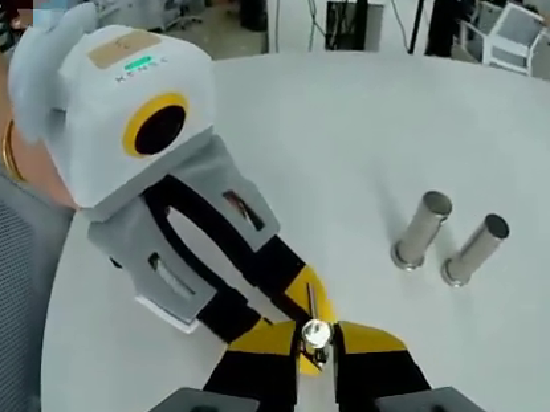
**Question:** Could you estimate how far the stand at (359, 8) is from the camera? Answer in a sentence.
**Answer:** The camera depth at the stand at (359, 8) is 630 mm.

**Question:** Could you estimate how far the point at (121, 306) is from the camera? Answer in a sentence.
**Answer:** The camera depth at the point at (121, 306) is 185 mm.

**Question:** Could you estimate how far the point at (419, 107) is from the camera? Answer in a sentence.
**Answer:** The camera depth at the point at (419, 107) is 327 mm.

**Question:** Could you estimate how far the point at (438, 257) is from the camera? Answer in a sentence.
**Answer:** The camera depth at the point at (438, 257) is 192 mm.

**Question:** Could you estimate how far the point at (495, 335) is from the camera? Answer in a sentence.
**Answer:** The camera depth at the point at (495, 335) is 143 mm.

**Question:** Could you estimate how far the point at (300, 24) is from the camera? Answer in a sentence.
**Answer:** The camera depth at the point at (300, 24) is 1605 mm.

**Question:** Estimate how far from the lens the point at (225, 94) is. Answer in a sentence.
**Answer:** Looking through the camera, the point at (225, 94) is about 367 mm away.

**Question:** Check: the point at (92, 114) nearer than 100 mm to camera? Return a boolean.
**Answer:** true

